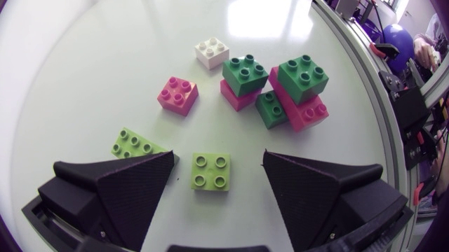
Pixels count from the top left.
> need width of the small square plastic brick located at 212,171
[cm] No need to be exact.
3 cm
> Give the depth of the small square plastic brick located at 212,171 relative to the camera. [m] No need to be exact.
0.12 m
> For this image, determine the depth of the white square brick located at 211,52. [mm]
175 mm
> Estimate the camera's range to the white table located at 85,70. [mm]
214 mm
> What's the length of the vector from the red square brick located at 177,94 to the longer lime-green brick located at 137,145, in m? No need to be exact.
0.06 m
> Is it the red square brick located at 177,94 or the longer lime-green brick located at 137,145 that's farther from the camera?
The red square brick
